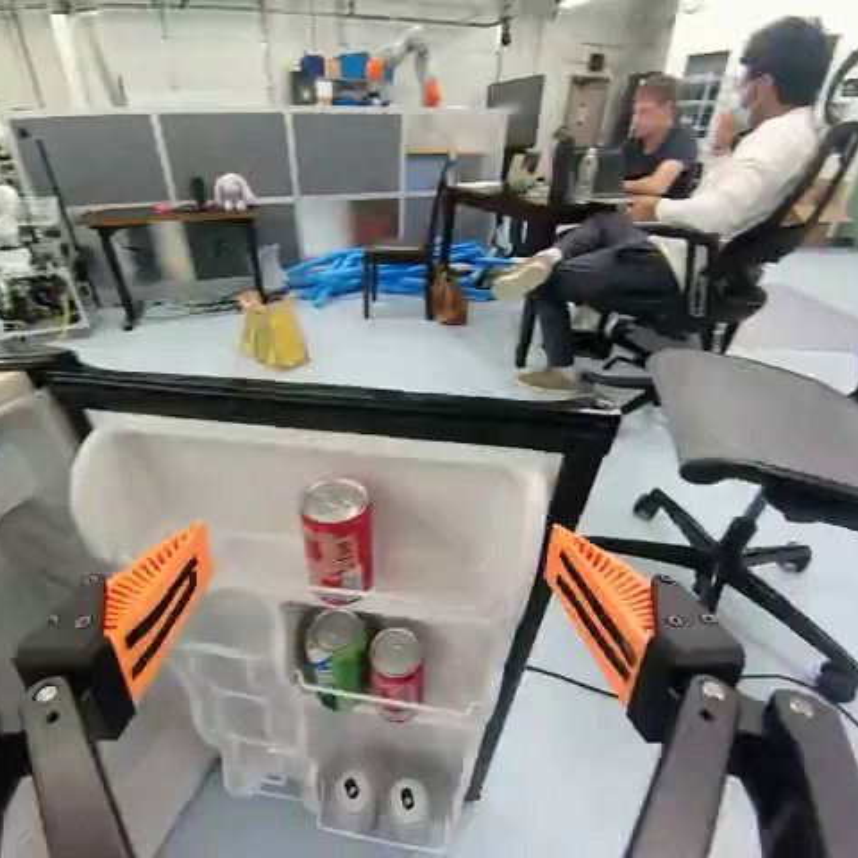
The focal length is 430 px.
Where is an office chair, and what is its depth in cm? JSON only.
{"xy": [790, 447], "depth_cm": 70.7}
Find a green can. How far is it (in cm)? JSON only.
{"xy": [335, 658], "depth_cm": 43.3}
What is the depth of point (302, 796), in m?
0.70
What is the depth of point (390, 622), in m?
0.46
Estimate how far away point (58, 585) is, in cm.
66.1
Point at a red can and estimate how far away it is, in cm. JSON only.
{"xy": [335, 535], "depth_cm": 33.0}
